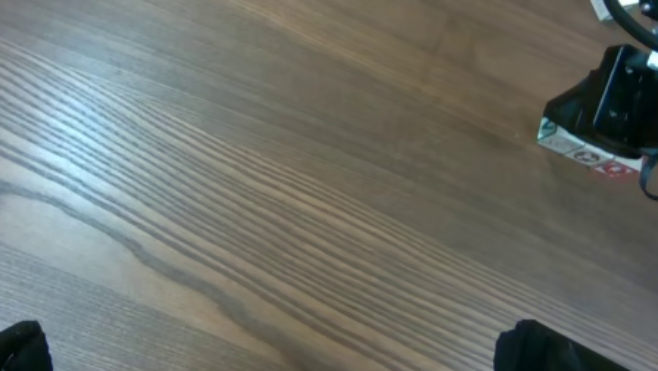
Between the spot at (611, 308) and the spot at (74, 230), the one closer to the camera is the spot at (74, 230).
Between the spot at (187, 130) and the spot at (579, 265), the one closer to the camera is the spot at (187, 130).
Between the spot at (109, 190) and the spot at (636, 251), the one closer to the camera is the spot at (109, 190).
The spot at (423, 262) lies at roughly 16.8 inches from the camera.
